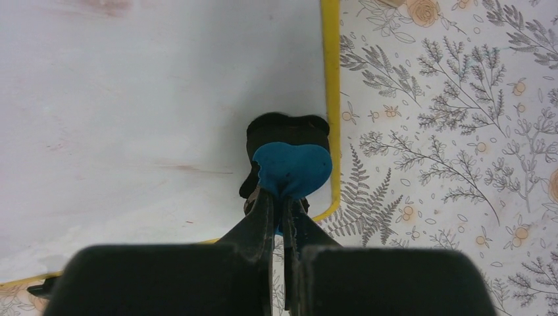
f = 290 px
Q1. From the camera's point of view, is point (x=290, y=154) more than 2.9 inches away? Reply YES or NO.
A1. YES

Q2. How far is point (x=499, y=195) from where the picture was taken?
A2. 11 inches

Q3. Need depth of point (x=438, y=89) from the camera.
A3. 10 inches

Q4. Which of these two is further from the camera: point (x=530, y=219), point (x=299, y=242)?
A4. point (x=530, y=219)

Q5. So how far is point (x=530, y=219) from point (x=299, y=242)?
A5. 12 inches

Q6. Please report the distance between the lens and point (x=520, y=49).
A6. 11 inches

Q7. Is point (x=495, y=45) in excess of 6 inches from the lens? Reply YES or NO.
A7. YES

